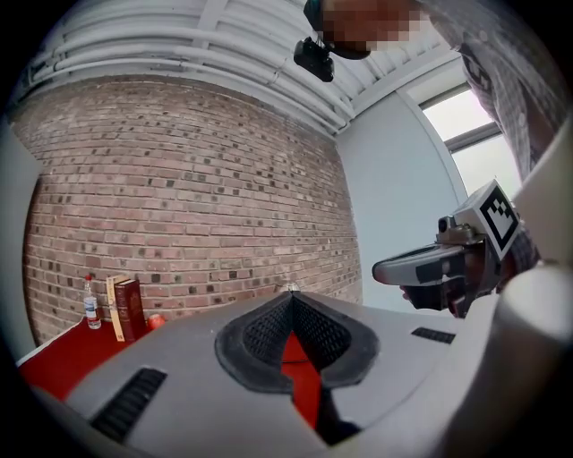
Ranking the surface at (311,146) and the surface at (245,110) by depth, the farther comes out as the surface at (311,146).
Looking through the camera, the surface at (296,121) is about 126.7 centimetres away.
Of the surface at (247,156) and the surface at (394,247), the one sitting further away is the surface at (394,247).
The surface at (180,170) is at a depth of 58.1 centimetres.
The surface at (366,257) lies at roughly 134.7 centimetres from the camera.
